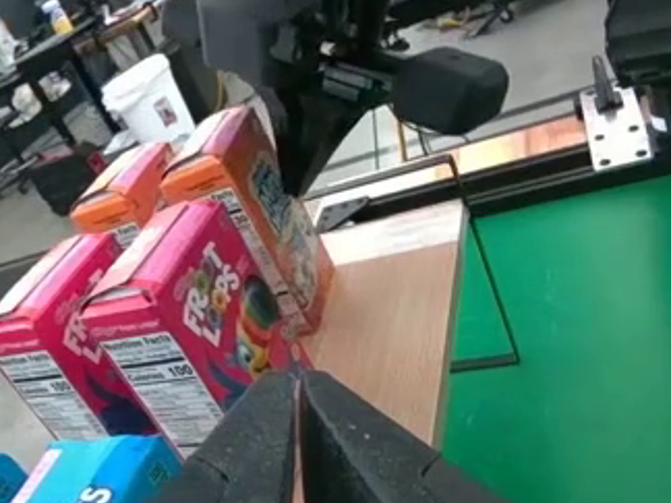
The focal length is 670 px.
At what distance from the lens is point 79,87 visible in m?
4.61

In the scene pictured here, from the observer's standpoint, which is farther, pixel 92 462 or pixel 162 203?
pixel 162 203

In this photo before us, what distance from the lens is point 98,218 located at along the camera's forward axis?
36.7cm

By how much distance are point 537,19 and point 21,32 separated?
308.2 cm

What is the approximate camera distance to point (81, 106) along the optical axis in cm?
467.7

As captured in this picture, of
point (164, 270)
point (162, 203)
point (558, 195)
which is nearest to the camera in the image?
point (164, 270)

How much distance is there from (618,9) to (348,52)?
0.35 meters

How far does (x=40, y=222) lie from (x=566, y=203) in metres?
4.22

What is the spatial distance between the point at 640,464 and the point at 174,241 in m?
0.32

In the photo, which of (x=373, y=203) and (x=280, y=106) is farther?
(x=373, y=203)

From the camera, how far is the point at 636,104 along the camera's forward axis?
75.7 cm

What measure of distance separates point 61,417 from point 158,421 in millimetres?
55

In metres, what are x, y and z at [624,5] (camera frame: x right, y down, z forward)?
(0.229, -0.199, 0.590)

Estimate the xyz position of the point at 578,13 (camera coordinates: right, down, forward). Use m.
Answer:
(1.227, -1.224, 3.727)

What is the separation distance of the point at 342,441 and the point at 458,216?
1.251ft

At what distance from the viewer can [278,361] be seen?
31.2 cm

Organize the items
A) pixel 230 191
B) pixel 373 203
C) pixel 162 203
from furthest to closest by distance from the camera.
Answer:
pixel 373 203 → pixel 162 203 → pixel 230 191

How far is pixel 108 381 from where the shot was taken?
29.4cm

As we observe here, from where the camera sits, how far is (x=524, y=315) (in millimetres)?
576

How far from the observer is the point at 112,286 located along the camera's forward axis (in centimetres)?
25.1

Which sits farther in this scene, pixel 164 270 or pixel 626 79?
pixel 626 79

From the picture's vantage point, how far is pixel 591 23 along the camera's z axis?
3.55 meters

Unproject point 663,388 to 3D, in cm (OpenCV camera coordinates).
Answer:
(21.2, 9.0, 47.1)
